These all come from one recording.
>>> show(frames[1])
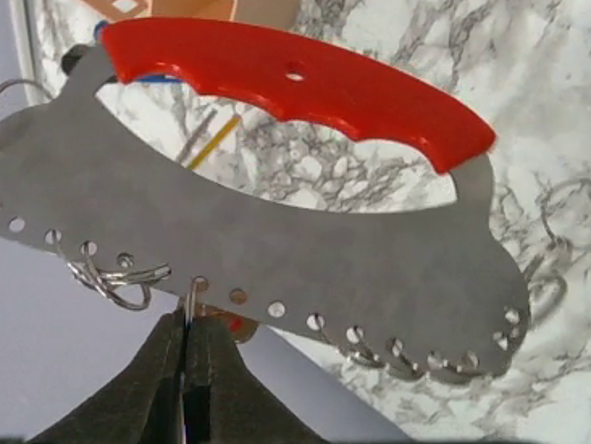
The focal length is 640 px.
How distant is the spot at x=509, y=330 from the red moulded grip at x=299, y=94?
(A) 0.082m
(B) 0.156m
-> (A)
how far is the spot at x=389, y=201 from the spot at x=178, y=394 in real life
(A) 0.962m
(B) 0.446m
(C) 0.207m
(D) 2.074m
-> (B)
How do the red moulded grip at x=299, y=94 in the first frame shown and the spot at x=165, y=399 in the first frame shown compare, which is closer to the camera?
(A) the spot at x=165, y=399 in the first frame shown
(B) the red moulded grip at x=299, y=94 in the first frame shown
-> (A)
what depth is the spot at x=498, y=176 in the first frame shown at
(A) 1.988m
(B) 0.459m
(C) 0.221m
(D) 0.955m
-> (B)
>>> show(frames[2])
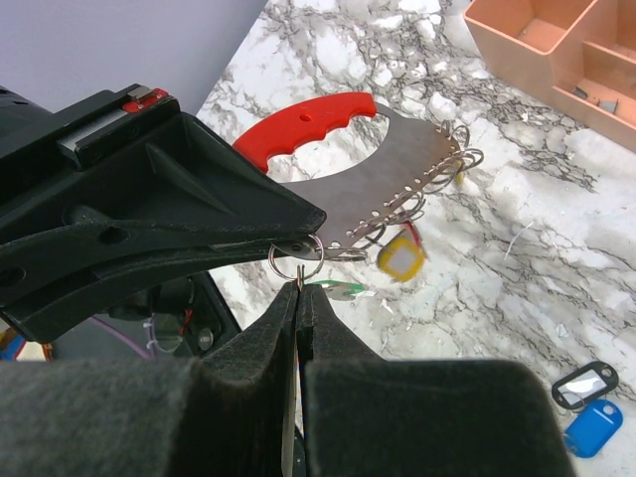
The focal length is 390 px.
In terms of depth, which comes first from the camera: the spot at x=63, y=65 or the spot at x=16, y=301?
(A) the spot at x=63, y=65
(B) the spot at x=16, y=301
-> (B)
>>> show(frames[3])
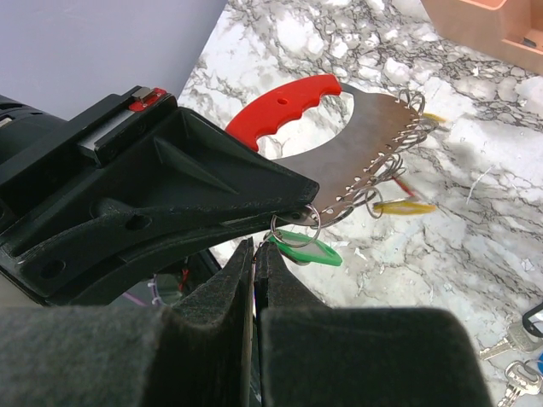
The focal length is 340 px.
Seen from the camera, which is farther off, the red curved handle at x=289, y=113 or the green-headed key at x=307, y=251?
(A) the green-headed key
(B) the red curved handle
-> (B)
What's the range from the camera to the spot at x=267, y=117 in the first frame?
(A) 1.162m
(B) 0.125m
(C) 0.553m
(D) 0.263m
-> (C)
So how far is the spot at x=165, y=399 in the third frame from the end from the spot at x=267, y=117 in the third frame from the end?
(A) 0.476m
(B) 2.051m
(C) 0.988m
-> (A)
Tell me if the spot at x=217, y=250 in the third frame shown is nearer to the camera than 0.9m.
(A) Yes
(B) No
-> (A)
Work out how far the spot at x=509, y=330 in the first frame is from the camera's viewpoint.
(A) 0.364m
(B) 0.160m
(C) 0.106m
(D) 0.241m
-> (B)
